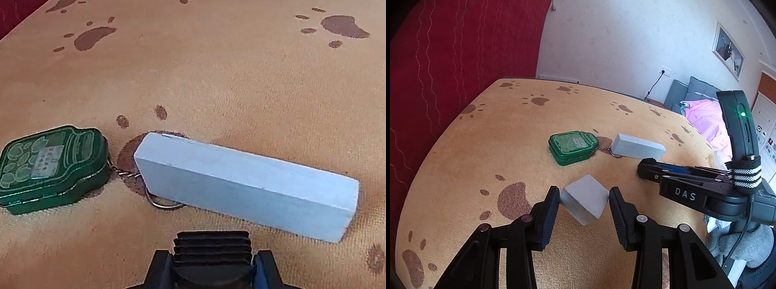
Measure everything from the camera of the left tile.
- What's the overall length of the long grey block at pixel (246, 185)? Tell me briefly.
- Approximately 90 mm.
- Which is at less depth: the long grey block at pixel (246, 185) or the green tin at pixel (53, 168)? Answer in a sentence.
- It looks like the long grey block is nearer.
